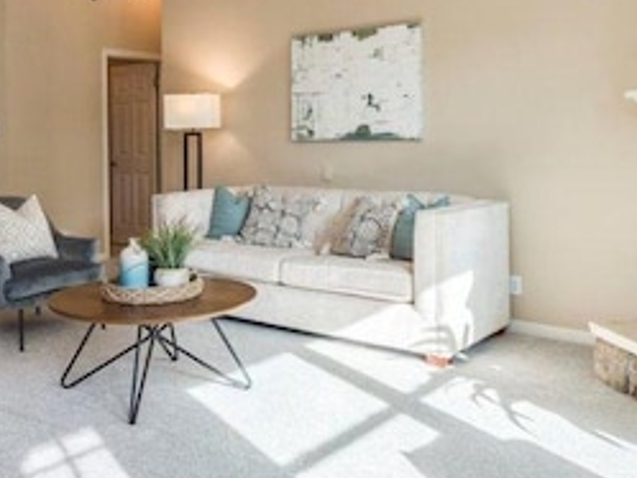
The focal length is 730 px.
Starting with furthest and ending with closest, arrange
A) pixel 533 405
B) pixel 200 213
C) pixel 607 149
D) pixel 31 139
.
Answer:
pixel 31 139, pixel 200 213, pixel 607 149, pixel 533 405

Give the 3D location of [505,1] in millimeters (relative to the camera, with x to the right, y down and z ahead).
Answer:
(1096, -1417, 4249)

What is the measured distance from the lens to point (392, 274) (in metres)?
3.92

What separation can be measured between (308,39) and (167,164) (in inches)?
72.2

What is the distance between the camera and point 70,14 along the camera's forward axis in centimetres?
639

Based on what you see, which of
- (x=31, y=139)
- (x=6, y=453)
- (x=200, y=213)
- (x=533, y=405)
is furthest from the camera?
(x=31, y=139)

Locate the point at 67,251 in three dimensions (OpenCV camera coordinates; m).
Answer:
(-1.53, 0.06, 4.41)

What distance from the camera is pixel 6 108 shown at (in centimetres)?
608

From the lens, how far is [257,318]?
4.49 meters

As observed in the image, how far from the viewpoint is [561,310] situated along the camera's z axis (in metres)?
4.30

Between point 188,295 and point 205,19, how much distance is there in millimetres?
3098

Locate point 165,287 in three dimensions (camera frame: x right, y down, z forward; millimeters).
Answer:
(-687, 201, 3258)

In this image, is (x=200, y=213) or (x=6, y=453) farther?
(x=200, y=213)

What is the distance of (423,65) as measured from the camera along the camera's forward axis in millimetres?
4620

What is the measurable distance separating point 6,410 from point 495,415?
2039 millimetres

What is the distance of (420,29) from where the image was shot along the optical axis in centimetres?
458

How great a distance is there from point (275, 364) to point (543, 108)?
6.81 feet

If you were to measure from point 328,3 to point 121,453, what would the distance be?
3396 mm

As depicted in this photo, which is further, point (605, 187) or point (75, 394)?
point (605, 187)

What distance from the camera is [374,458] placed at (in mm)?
2764

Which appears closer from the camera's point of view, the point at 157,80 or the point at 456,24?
the point at 456,24

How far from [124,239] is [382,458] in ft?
17.2

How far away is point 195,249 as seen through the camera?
15.5 feet
